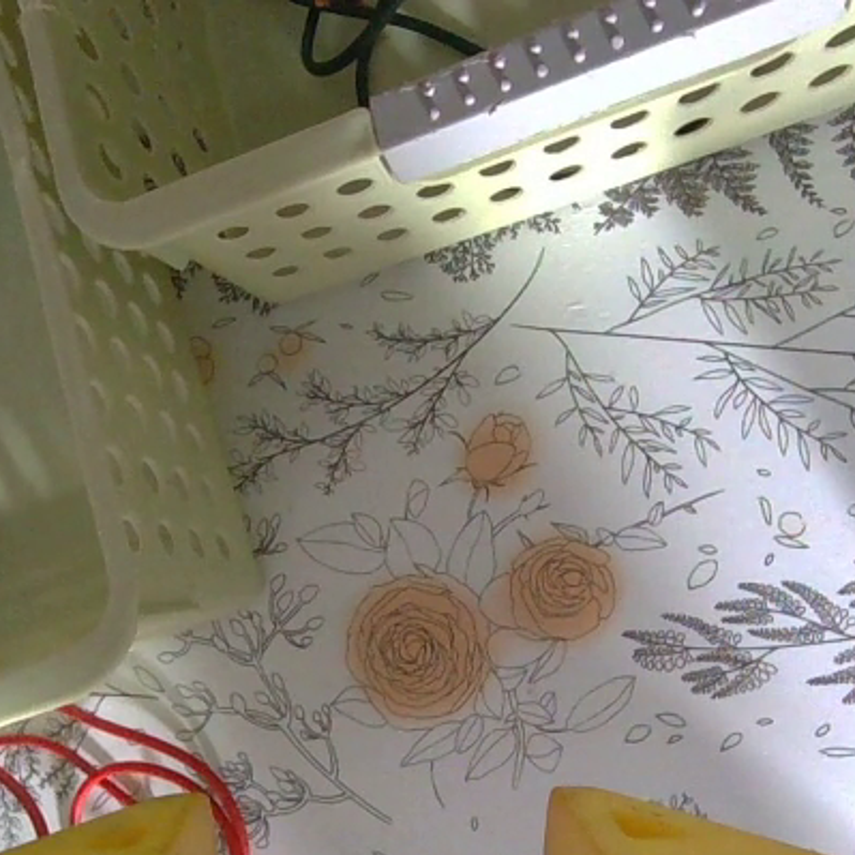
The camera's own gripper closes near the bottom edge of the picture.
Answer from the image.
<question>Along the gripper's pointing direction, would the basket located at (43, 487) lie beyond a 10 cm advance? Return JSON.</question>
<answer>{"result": true}</answer>
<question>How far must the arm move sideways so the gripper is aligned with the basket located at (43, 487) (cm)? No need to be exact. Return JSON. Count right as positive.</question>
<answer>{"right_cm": -10}</answer>
